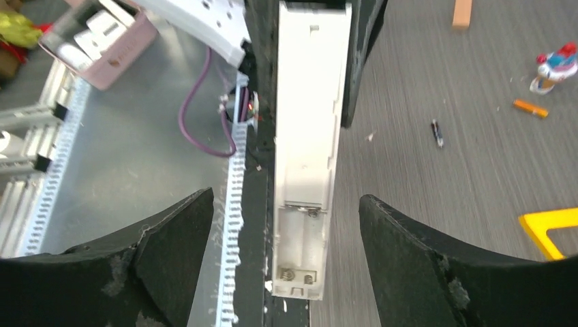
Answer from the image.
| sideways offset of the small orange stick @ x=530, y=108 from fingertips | Right: 34.2cm |
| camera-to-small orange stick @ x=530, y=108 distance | 41.3cm |
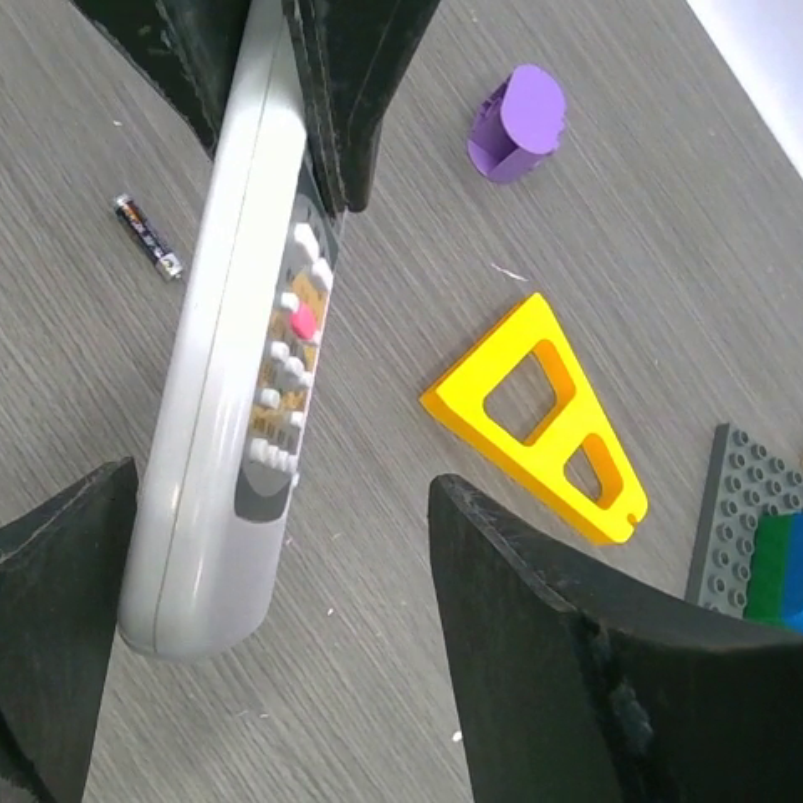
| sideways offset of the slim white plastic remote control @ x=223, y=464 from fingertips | Left: 0.8cm |
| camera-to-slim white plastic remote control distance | 11.8cm |
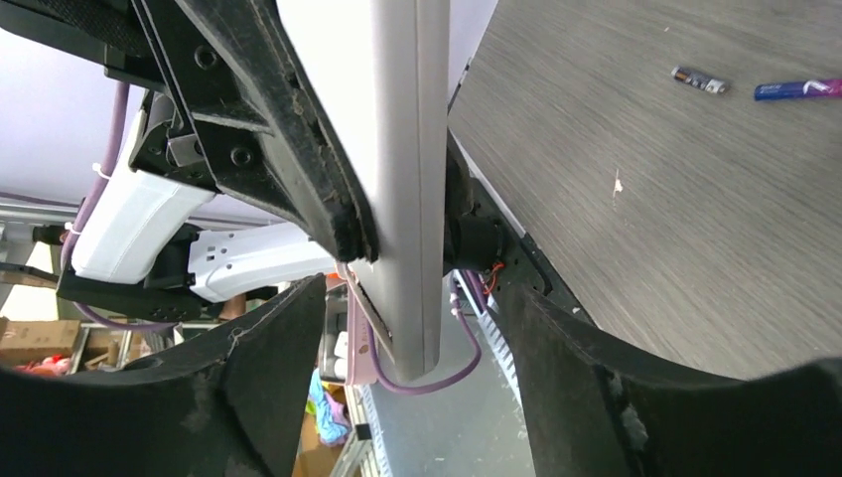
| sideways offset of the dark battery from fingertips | Right: 19.4cm |
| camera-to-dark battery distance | 31.1cm |
